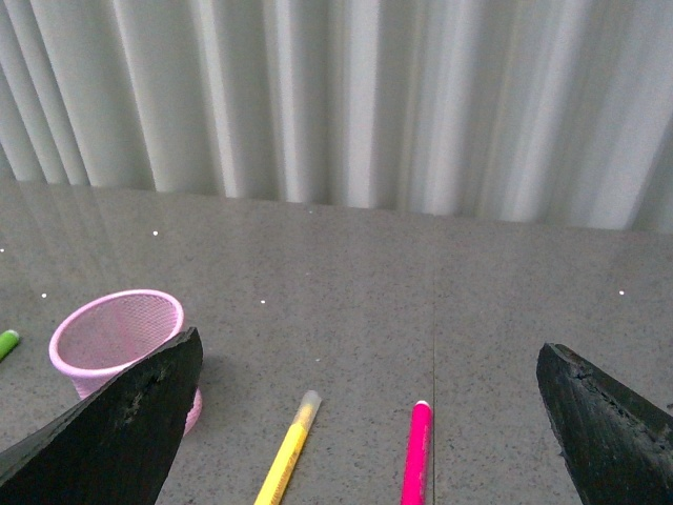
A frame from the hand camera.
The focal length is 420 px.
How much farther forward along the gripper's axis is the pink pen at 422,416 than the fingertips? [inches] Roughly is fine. 6 in.
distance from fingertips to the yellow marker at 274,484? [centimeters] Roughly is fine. 24 cm.
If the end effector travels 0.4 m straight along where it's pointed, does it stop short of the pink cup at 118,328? No.
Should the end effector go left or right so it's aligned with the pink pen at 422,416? Right.
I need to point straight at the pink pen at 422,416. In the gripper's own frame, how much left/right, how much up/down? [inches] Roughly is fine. 2 in right; 8 in down.
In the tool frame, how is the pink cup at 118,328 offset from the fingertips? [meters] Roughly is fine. 0.19 m left; 0.15 m down; 0.19 m forward.
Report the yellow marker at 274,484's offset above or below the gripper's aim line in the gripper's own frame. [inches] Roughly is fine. 8 in down.
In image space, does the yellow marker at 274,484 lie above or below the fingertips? Below.
